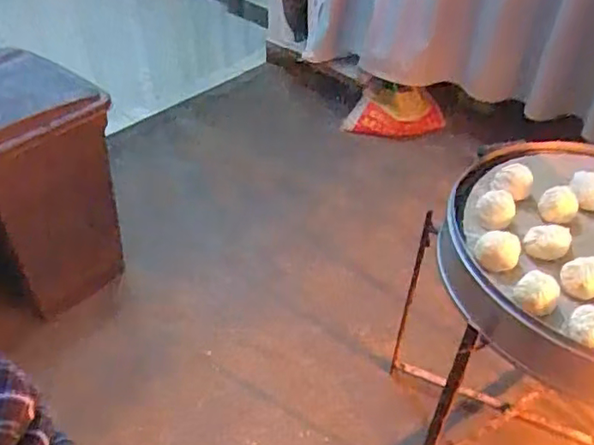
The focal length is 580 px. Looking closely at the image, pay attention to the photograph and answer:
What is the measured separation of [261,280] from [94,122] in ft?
2.343

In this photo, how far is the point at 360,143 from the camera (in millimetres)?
2367

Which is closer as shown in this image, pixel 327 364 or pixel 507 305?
pixel 507 305

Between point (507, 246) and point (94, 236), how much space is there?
100.9 cm

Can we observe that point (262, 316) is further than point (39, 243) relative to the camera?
Yes

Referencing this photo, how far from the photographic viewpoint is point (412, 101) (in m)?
2.374

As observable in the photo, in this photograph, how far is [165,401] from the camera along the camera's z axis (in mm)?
1503

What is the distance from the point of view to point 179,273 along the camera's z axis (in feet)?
6.431

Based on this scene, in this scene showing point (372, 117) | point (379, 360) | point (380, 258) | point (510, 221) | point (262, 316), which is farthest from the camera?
point (372, 117)

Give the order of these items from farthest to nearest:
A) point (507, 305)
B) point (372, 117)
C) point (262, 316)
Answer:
point (372, 117)
point (262, 316)
point (507, 305)

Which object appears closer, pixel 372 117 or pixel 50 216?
pixel 50 216

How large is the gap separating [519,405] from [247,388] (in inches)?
27.01

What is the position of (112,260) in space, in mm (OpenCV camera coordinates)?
(-476, 99, 1534)

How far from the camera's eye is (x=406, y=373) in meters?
1.477

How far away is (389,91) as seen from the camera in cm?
242.1

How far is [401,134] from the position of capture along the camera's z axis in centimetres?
240.8

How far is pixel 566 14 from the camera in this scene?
7.108 ft

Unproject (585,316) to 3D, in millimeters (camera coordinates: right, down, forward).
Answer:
(429, 140, 853)

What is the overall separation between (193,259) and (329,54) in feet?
3.817

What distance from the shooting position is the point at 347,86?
8.471 feet

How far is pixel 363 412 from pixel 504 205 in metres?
0.711

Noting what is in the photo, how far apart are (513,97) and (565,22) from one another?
354mm

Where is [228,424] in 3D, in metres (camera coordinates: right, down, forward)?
(-0.166, 0.490, 1.427)
